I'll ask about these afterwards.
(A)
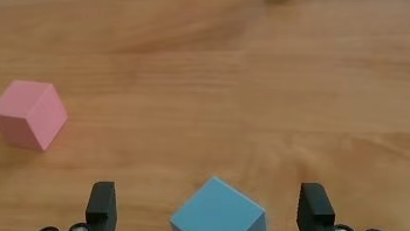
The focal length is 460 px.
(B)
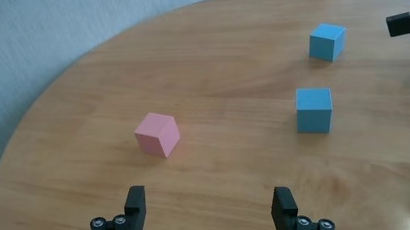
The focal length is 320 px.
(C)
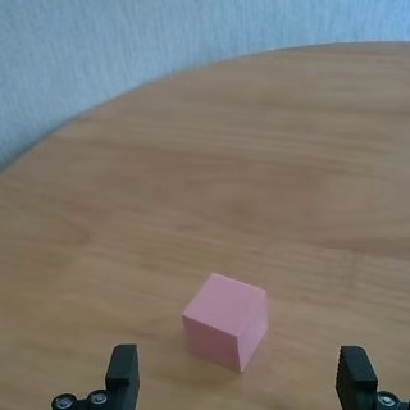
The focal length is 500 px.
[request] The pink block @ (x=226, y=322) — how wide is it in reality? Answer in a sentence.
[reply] I'd say 41 millimetres.
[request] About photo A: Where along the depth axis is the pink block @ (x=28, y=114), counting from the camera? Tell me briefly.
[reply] Around 269 millimetres.
